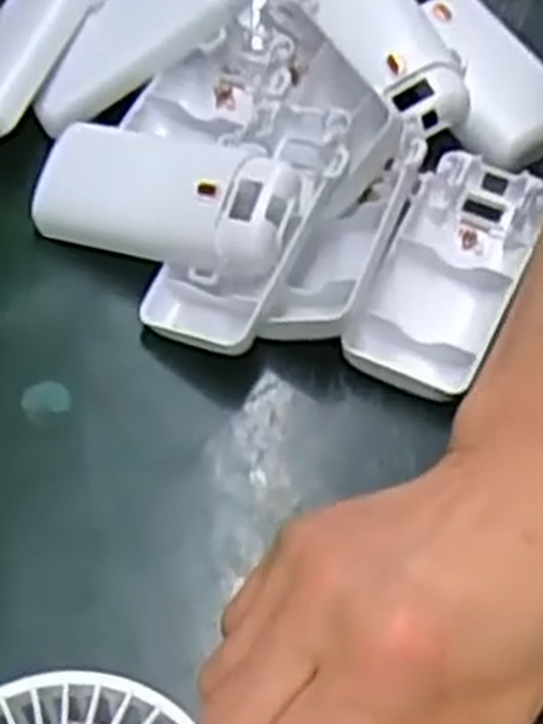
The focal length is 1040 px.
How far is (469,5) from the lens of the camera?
445 millimetres

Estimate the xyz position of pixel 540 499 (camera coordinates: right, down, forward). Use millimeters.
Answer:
(62, 33, 246)

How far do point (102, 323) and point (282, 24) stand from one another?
0.136 m

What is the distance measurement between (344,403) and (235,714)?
5.64 inches

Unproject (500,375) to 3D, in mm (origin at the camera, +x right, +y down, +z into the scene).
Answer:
(59, 4, 281)

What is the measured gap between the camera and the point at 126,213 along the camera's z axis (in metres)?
0.370

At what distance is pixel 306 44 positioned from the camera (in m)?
0.412

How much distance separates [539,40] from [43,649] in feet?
1.009

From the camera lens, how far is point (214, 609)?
31.5cm

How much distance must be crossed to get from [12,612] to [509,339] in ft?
0.547

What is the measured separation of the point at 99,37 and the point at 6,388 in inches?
5.79

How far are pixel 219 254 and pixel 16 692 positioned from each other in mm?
162

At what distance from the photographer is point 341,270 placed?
38.4cm

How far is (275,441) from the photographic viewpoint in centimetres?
34.8

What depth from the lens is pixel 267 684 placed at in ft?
0.779

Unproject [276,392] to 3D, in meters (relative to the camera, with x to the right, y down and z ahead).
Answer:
(0.001, 0.011, 0.356)

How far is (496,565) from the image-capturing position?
0.235 meters

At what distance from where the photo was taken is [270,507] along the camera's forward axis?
33.5 cm
